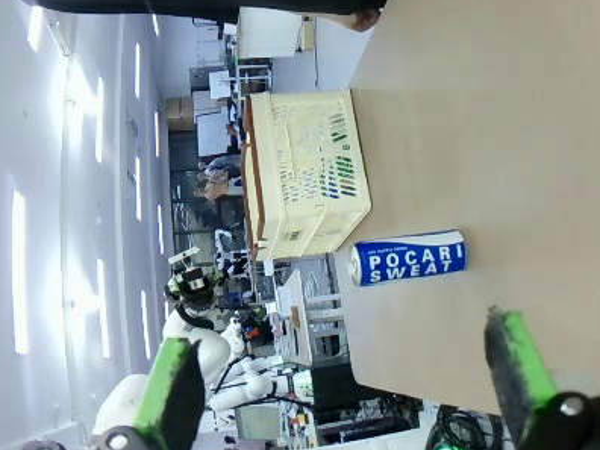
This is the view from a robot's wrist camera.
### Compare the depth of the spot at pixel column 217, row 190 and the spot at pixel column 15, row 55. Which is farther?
the spot at pixel column 217, row 190

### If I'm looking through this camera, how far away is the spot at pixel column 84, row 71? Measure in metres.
4.06 metres

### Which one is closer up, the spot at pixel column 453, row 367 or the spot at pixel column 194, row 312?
the spot at pixel column 453, row 367

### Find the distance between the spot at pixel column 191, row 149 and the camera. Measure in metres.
4.75 metres

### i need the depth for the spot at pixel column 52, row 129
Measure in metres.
3.59 metres

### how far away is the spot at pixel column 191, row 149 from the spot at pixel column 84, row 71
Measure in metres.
1.17 metres

